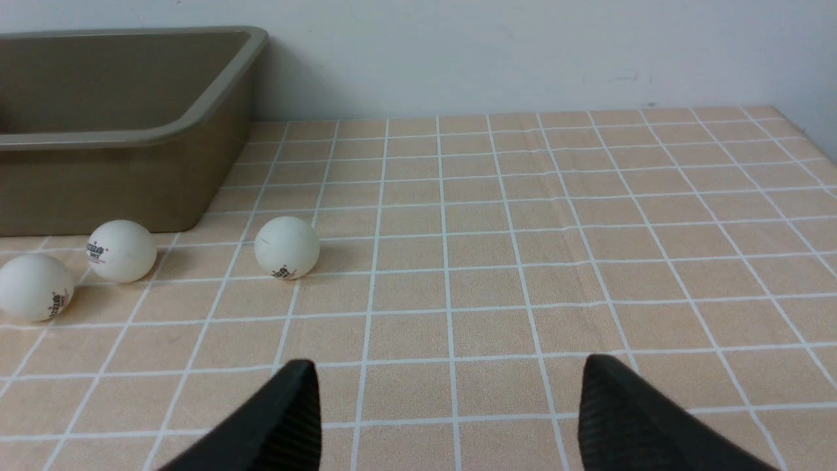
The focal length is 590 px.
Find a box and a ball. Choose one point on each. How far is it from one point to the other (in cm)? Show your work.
Box: at (130, 177), depth ≈ 38.3 cm
Ball: at (286, 248), depth ≈ 36.0 cm
Offset in the image plane ≈ 11.5 cm
Depth offset = 38.3 − 36.0 = 2.3 cm
Total distance = √(offset in the image plane² + depth offset²) = √(11.5² + 2.3²) = 11.7 cm
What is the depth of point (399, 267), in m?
0.39
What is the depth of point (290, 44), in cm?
54.4
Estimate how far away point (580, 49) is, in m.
0.54
